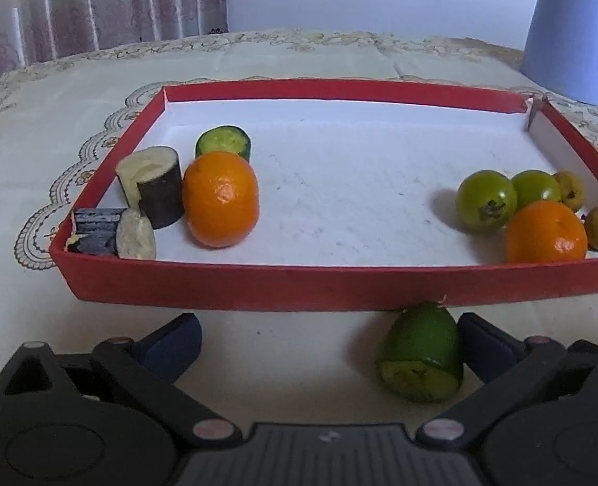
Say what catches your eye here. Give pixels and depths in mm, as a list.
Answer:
- red tray (256,289): 153 mm

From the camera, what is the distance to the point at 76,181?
0.249 m

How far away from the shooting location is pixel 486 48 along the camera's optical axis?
0.525m

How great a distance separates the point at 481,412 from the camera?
6.4 cm

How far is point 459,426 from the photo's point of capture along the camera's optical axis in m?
0.060

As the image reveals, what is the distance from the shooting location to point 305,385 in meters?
0.142

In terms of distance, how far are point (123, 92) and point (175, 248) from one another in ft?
0.903

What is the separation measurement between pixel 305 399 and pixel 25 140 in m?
0.355

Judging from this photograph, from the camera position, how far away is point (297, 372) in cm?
14.7

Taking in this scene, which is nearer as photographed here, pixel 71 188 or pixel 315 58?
pixel 71 188

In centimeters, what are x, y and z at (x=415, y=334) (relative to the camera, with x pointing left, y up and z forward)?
(-3.9, -3.2, 12.7)

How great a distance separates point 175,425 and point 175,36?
4.106 feet

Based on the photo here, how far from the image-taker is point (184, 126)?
11.63 inches

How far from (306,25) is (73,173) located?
1037mm

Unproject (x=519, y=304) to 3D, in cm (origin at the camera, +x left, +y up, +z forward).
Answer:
(-10.4, -3.1, 16.5)

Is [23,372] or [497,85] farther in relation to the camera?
[497,85]

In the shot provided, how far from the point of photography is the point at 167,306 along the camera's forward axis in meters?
0.168

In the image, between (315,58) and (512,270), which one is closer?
(512,270)
